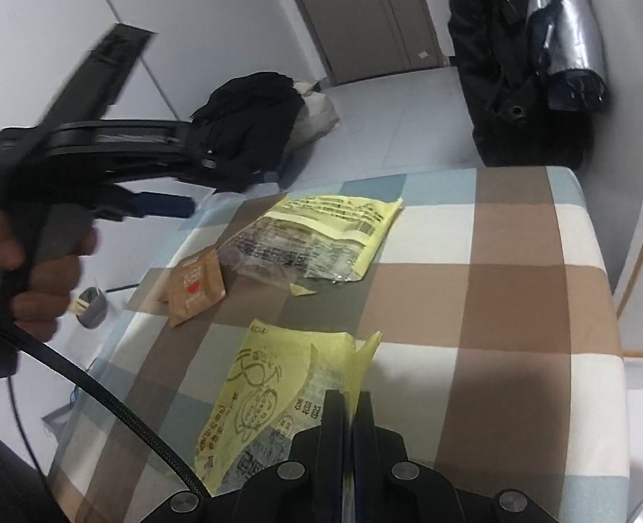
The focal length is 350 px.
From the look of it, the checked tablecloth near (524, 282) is 184 mm from the camera.
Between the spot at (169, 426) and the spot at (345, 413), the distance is 177 mm.
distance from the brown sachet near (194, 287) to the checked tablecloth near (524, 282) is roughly 274 mm
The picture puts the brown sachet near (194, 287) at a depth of 309 mm.
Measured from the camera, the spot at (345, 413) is 104 mm away.
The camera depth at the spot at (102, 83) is 152 mm.
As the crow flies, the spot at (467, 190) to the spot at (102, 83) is 275 mm.
